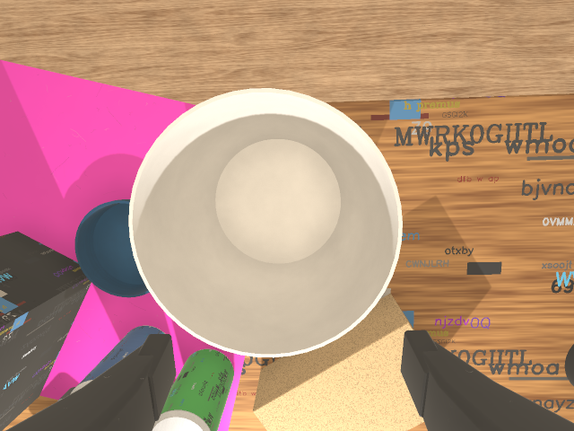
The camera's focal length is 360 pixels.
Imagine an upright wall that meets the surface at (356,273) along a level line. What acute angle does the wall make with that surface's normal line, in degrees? 84
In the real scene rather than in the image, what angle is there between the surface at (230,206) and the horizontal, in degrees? 0
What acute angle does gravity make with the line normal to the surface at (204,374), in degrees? 90
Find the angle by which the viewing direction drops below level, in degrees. 80
